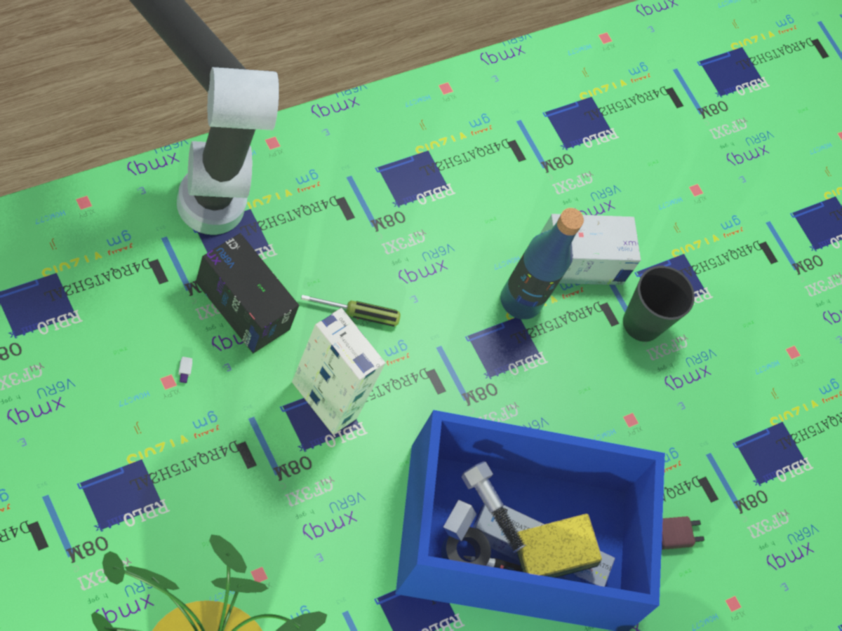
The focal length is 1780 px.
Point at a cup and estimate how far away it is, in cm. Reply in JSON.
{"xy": [657, 303], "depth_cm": 243.9}
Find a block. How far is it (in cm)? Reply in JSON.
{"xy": [459, 520], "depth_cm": 217.5}
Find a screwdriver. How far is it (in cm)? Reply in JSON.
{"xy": [363, 310], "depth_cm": 233.2}
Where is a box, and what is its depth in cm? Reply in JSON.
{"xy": [337, 371], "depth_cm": 215.3}
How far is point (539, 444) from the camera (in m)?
2.214
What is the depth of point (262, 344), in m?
2.284
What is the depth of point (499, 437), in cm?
220.7
